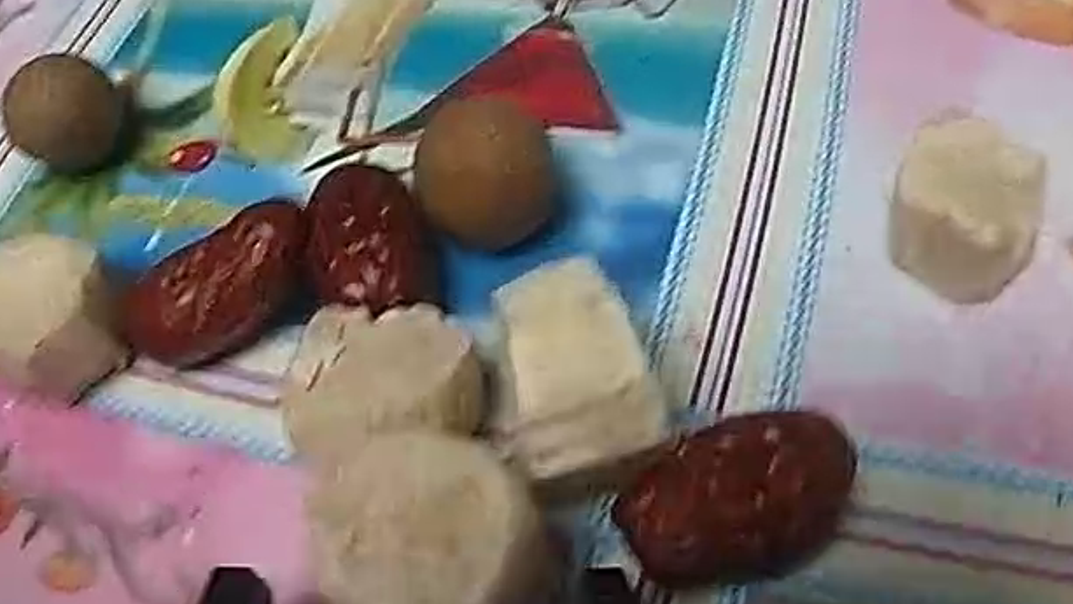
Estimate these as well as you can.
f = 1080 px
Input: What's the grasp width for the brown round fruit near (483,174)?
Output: Best guess: 2.0 cm.
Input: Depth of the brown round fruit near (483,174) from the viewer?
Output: Somewhere near 15.0 cm.
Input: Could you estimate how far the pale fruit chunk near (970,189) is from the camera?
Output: It's 13.6 cm away.
